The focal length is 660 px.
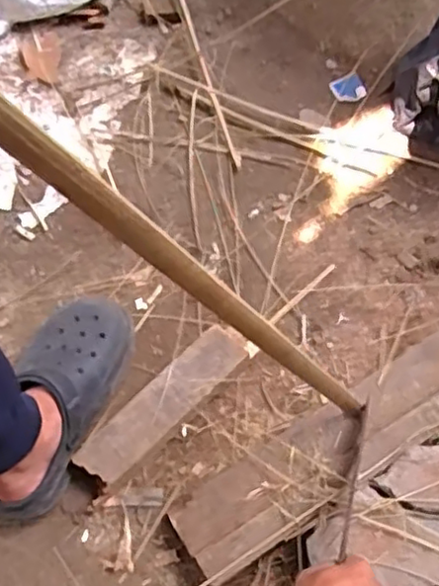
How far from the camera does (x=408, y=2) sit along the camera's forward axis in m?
1.011

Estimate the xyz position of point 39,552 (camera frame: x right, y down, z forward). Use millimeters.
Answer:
(-210, 302, 749)

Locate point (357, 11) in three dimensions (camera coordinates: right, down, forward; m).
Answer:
(0.202, -0.407, 1.008)

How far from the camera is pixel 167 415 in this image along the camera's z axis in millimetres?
767

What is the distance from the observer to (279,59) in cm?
98.7

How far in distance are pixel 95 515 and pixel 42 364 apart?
18.9 centimetres

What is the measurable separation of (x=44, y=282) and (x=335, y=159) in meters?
0.429

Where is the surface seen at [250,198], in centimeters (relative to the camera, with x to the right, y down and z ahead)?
(4.3, -12.7, 92.0)

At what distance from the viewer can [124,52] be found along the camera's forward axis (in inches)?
39.51

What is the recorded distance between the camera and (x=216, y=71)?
0.969m

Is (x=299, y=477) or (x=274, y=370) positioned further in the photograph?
(x=274, y=370)

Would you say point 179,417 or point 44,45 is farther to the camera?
point 44,45

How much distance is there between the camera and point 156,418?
765 millimetres

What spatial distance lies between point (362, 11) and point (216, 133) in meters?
0.293

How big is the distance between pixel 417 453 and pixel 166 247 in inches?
16.96

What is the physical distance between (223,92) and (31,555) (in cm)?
65.9

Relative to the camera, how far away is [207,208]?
3.020 ft

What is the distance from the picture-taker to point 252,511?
27.61 inches

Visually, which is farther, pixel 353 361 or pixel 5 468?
pixel 353 361

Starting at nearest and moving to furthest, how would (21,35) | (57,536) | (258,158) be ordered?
(57,536)
(258,158)
(21,35)

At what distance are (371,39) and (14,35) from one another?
20.52 inches

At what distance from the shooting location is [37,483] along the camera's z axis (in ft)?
2.374

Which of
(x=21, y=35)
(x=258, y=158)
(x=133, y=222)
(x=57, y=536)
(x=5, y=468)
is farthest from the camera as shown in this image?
(x=21, y=35)
